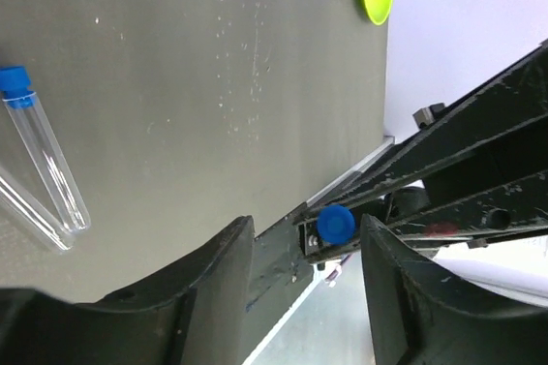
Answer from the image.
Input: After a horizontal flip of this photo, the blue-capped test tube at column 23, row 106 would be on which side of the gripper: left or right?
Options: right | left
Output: right
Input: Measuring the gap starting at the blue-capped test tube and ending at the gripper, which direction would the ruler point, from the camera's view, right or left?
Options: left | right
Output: right
